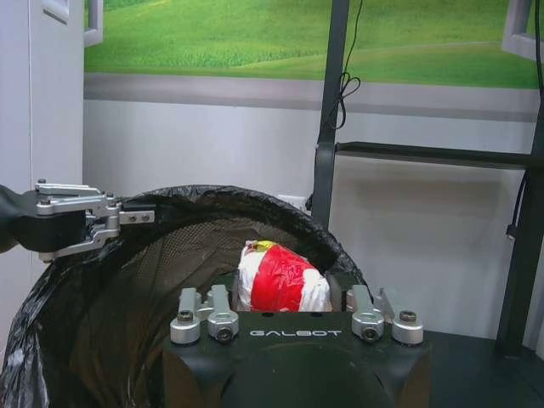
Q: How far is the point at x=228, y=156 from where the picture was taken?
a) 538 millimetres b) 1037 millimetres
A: b
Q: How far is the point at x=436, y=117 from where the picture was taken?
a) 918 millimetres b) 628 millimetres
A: a
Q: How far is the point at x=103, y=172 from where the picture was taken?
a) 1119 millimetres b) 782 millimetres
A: a
